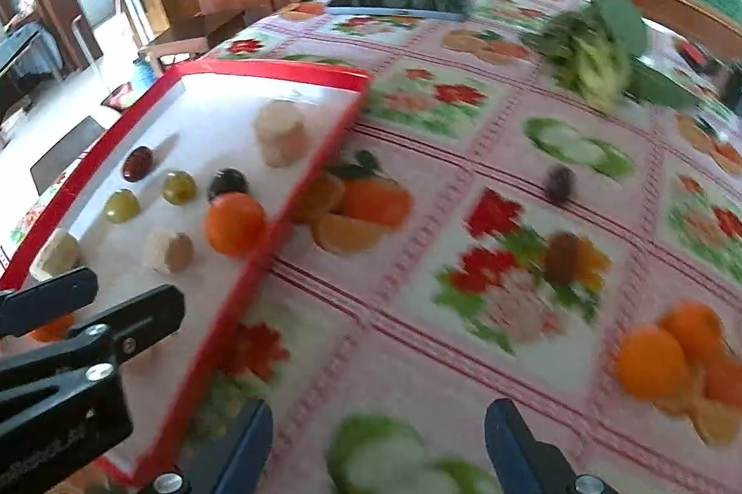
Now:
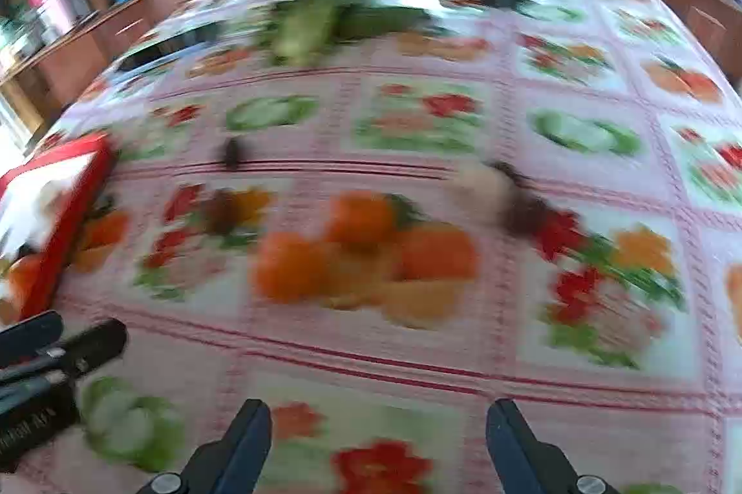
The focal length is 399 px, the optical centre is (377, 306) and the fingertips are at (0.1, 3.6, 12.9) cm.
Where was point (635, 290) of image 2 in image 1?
out of view
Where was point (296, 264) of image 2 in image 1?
[671, 368]
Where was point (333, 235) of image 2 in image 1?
[678, 339]
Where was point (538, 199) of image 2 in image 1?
out of view
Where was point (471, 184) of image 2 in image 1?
out of view
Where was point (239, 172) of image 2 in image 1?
[565, 210]
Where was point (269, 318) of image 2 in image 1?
[612, 406]
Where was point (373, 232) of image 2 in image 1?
[703, 347]
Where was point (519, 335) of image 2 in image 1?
out of view
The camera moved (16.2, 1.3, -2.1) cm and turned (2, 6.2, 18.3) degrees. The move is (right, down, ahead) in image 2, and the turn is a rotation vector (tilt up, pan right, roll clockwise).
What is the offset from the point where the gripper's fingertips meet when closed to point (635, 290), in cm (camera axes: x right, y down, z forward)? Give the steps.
Same point in image 1: out of view, so can't triangulate
Depth by eye ≈ 17.8 cm
Right of the camera ≈ 13.6 cm
Down from the camera ≈ -0.9 cm
Offset = (right, down, depth) - fingertips = (13.6, -0.9, 17.8) - (0.1, 3.6, 12.9) = (13.5, -4.5, 4.9) cm
Between the fingers? no
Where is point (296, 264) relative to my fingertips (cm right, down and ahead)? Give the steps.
Same point in image 1: (671, 368)
Lens distortion: too large to triangulate
Depth by eye ≈ 18.1 cm
Right of the camera = (x - centre x) · depth / focal length = (296 - 377) · 18.1 / 399 = -3.7 cm
Down from the camera = (y - centre y) · depth / focal length = (264 - 306) · 18.1 / 399 = -1.9 cm
Offset = (right, down, depth) - fingertips = (-3.7, -1.9, 18.1) - (0.1, 3.6, 12.9) = (-3.8, -5.5, 5.2) cm
Between the fingers? no
